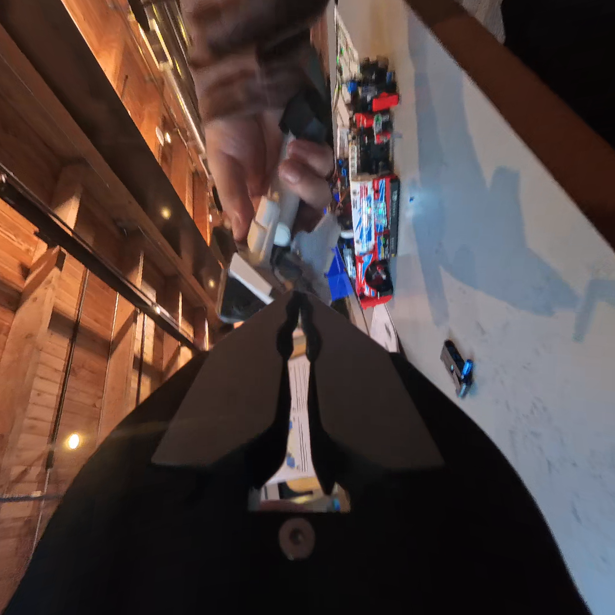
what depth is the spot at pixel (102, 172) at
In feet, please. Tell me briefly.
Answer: The camera is 13.4 feet from the spot at pixel (102, 172).
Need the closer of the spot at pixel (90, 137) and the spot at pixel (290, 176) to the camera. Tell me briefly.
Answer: The spot at pixel (290, 176) is nearer.
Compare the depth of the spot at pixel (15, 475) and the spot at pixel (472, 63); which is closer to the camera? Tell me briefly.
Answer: It's the spot at pixel (472, 63).
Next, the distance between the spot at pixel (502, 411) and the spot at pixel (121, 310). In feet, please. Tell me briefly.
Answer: That's roughly 16.0 feet.
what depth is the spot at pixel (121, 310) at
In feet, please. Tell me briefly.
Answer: Approximately 14.0 feet.
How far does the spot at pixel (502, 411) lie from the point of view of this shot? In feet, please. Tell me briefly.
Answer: Around 0.7 feet.
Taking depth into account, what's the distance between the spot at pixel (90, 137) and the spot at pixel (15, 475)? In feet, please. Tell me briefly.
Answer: About 12.1 feet apart.
